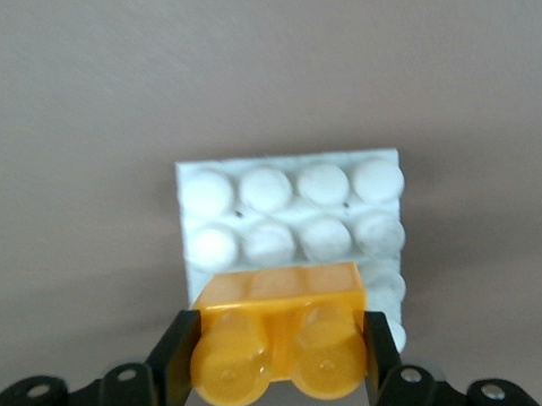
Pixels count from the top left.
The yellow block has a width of 54 mm.
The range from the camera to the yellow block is 156 mm.
